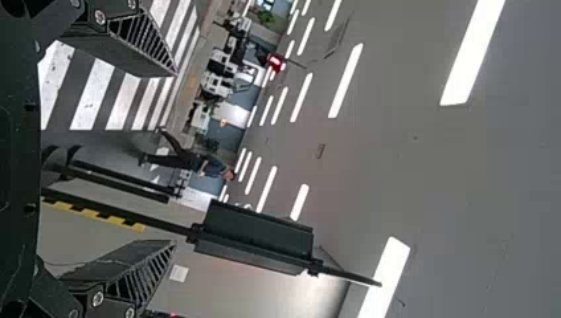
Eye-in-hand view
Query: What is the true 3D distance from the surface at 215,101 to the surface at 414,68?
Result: approx. 6.82 m
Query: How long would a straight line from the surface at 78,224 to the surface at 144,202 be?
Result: approx. 0.50 m
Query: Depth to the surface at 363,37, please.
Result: approx. 4.50 m
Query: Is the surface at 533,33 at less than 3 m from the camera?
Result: yes
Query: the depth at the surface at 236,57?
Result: approx. 8.43 m
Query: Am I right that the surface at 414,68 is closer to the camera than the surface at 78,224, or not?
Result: no
